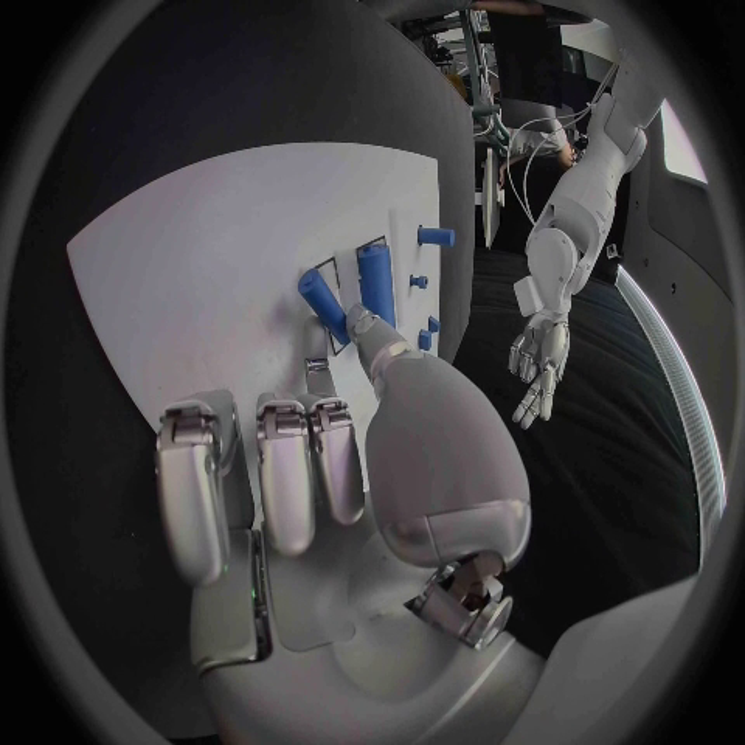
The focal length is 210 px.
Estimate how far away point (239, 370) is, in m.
0.11
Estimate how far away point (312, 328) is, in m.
0.13
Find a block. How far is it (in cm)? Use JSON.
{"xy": [373, 275], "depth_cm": 14.5}
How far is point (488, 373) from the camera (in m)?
1.00
